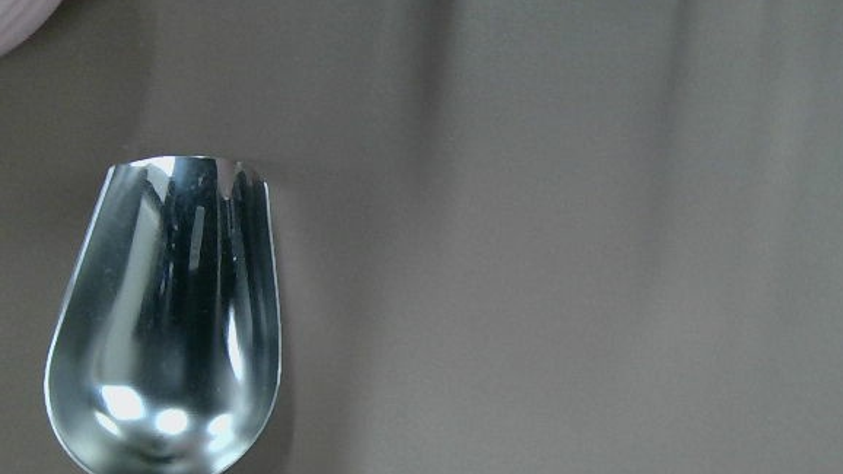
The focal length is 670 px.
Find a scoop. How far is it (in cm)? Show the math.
Position in the image: (164, 365)
Opposite edges: (45, 386), (252, 444)
Span in pixels = √((252 − 45)² + (444 − 386)²) = 215 px
Actual span ≈ 8.8 cm
Distance = focal length × actual span / span in pixels = 670 × 8.8 / 215 = 27.4 cm
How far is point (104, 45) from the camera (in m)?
0.311
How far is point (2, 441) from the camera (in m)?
0.325
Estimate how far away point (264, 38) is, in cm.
31.2
